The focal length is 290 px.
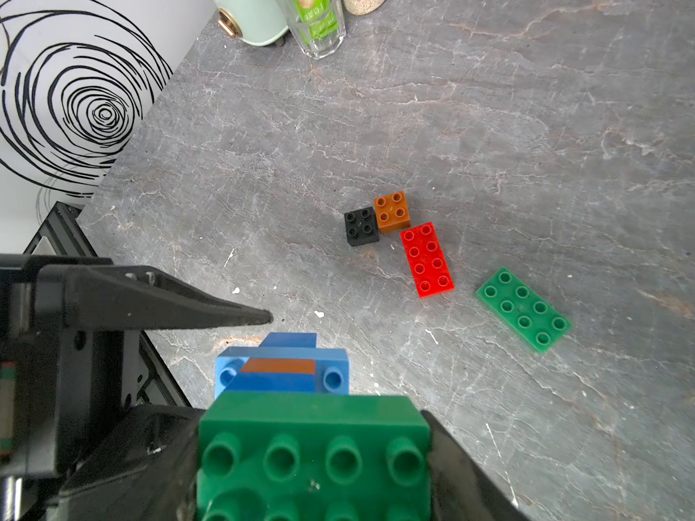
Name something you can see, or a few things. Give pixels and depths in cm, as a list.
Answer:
- orange brick (392,211): 30.8 cm
- black brick (362,225): 31.3 cm
- red brick (427,259): 28.9 cm

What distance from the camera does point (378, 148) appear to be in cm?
34.8

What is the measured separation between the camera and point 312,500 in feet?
0.257

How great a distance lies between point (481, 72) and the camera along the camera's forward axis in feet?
1.101

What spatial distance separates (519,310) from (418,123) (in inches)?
8.25

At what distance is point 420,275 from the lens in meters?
0.287

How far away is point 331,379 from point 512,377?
0.663ft

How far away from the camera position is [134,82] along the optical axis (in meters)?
0.500

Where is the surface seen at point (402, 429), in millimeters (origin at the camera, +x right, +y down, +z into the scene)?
(14, 43, 82)

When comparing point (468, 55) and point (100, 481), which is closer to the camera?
point (100, 481)

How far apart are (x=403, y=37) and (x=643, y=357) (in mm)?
380

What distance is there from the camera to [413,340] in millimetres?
296

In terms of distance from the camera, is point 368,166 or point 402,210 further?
point 368,166

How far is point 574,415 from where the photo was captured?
25.6 cm

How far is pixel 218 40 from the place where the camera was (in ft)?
1.531

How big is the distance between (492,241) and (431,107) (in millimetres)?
156

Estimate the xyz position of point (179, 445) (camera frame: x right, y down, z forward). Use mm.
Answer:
(-45, 46, 72)

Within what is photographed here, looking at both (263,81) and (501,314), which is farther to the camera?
(263,81)
